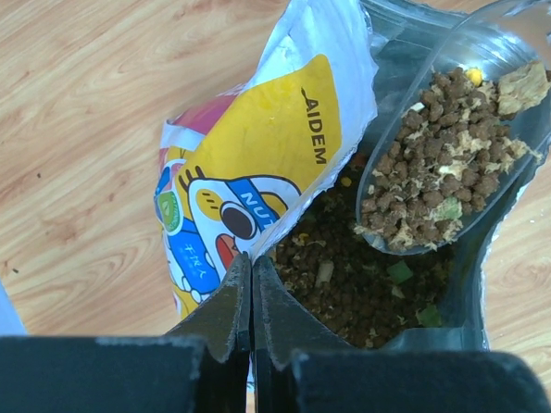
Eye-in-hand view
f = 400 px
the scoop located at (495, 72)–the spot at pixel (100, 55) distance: 16.0 inches.
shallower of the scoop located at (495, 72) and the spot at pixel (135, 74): The scoop located at (495, 72).
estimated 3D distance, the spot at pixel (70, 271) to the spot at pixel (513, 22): 18.4 inches.
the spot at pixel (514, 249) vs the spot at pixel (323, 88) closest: The spot at pixel (323, 88).
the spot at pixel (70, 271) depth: 17.9 inches.
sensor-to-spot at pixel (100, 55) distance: 17.2 inches.
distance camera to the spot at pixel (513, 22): 6.4 inches.
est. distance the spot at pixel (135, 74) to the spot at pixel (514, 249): 17.2 inches.
